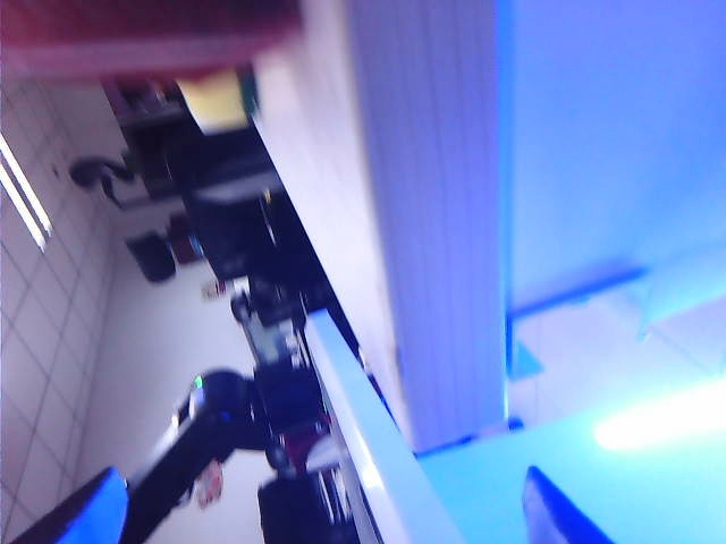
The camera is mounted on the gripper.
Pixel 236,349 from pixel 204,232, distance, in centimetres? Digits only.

307

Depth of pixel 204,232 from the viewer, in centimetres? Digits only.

220

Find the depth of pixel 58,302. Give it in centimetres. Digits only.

480

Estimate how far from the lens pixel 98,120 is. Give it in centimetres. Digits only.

617

